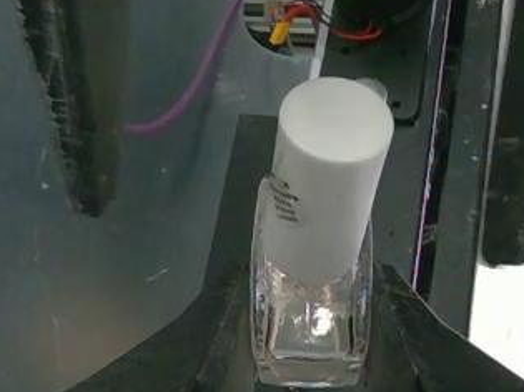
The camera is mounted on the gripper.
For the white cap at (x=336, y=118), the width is 1.5 centimetres.
